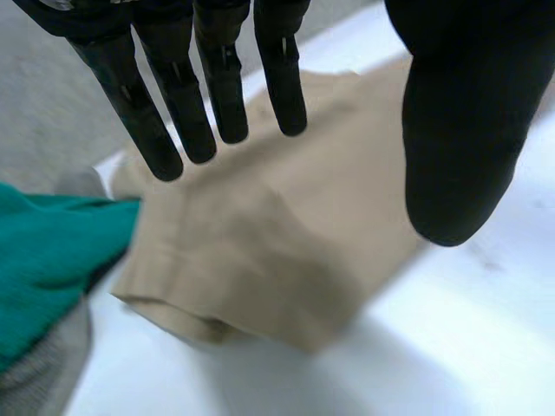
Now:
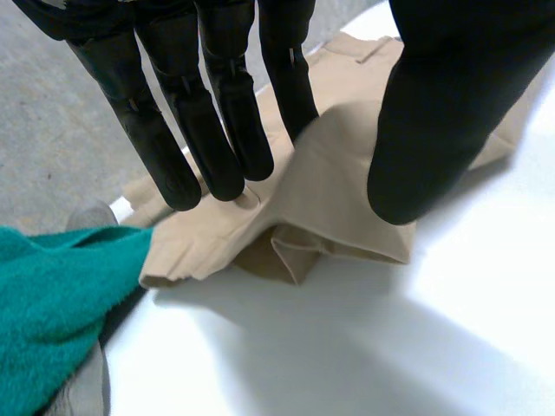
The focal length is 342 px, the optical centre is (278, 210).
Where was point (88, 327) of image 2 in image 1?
[77, 279]
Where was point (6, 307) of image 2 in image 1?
[11, 256]
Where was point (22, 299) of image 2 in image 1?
[24, 251]
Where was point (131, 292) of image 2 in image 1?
[114, 255]
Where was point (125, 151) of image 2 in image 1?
[115, 116]
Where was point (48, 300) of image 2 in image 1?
[45, 254]
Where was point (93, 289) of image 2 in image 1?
[82, 248]
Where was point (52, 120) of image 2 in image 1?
[46, 78]
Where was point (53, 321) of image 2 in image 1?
[49, 271]
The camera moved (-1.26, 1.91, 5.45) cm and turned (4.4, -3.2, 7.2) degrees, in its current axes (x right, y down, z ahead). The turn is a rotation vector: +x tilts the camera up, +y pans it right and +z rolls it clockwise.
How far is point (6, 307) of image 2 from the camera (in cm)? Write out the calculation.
Match in image 1: (11, 256)
Lens distortion: small
With the camera's turn undone = (11, 256) rotated by (-4.4, 3.2, -7.2) degrees = (46, 312)
Disparity in x = 46 - 6 = 40 px
Pixels from centre = 46 - 278 = -232 px
Depth = (focal length * move right - pixels from centre * move ahead) / disparity = (342 * (-1.26) - (-232) * 5.45) / 40 = (-430.92 - (-1264.4)) / 40 = 833.48 / 40 = 20.8 cm
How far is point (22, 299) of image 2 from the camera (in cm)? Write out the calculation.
Match in image 1: (24, 251)
Lens distortion: small
With the camera's turn undone = (24, 251) rotated by (-4.4, 3.2, -7.2) degrees = (57, 306)
Disparity in x = 57 - 22 = 35 px
Pixels from centre = 57 - 278 = -221 px
Depth = (focal length * move right - pixels from centre * move ahead) / disparity = (342 * (-1.26) - (-221) * 5.45) / 35 = (-430.92 - (-1204.45)) / 35 = 773.53 / 35 = 22.1 cm
